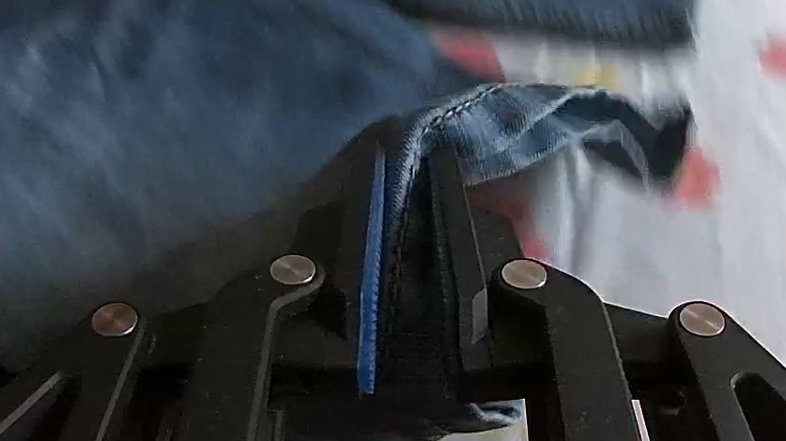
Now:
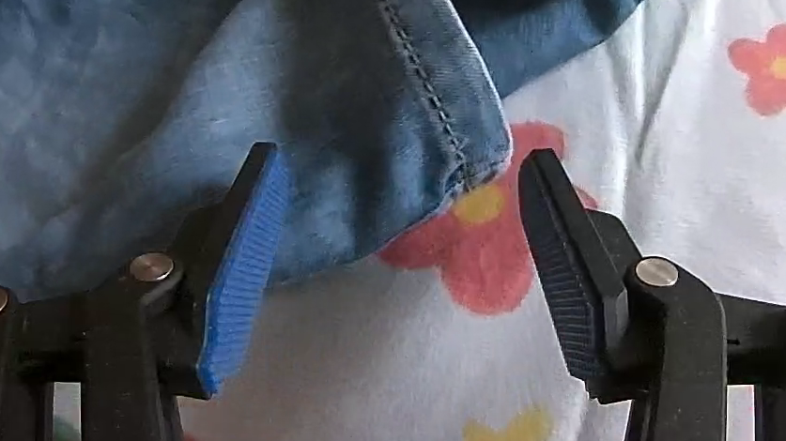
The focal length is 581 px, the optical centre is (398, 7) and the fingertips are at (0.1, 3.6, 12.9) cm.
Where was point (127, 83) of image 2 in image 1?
[202, 139]
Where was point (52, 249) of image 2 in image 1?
[142, 265]
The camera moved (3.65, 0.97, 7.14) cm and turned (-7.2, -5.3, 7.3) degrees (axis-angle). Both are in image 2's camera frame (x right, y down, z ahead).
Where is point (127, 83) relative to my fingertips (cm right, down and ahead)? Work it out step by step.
In image 1: (202, 139)
Lens distortion: large, but it has little effect on this depth
With the camera's turn undone = (202, 139) rotated by (7.2, 5.3, -7.3) degrees = (277, 81)
Parallax in x = 277 - 127 = 150 px
Pixels from centre = 277 - 398 = -121 px
Depth = (focal length * move right - pixels from centre * move ahead) / parallax = (581 * 3.65 - (-121) * 7.14) / 150 = (2120.65 - (-863.94)) / 150 = 2984.59 / 150 = 19.9 cm
Right of the camera: about -10.2 cm
Down from the camera: about 2.8 cm
From the fingertips = (right, down, depth) - fingertips = (-10.2, 2.8, 19.9) - (0.1, 3.6, 12.9) = (-10.3, -0.8, 7.0) cm
Between the fingers? no
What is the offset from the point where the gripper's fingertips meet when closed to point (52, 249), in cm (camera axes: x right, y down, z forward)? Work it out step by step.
In image 1: (142, 265)
Lens distortion: too large to triangulate
Estimated depth: about 14.7 cm
Right of the camera: about -10.9 cm
Down from the camera: about 7.6 cm
From the fingertips = (right, down, depth) - fingertips = (-10.9, 7.6, 14.7) - (0.1, 3.6, 12.9) = (-11.0, 4.0, 1.8) cm
Between the fingers? no
